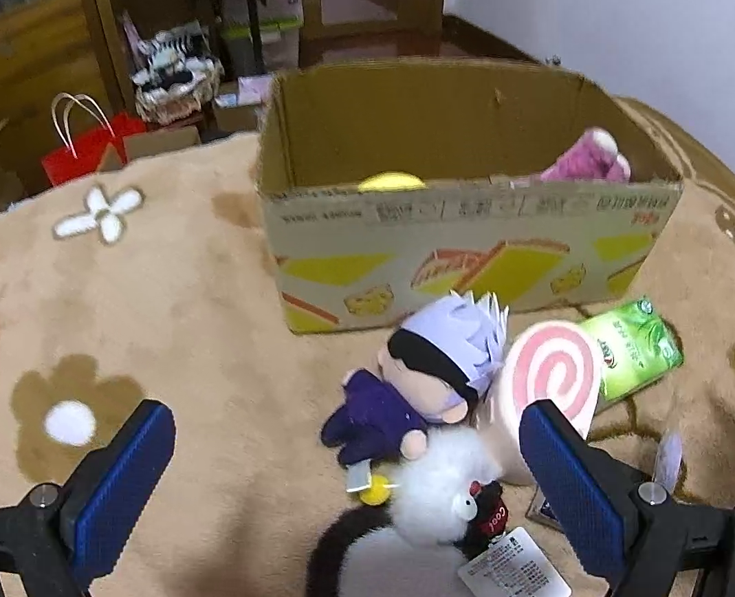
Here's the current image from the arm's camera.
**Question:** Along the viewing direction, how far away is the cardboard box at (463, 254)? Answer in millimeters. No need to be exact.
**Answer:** 212 millimeters

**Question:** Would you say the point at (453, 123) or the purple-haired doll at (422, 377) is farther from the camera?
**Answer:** the point at (453, 123)

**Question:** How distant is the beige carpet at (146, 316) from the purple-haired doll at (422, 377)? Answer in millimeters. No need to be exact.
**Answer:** 191 millimeters

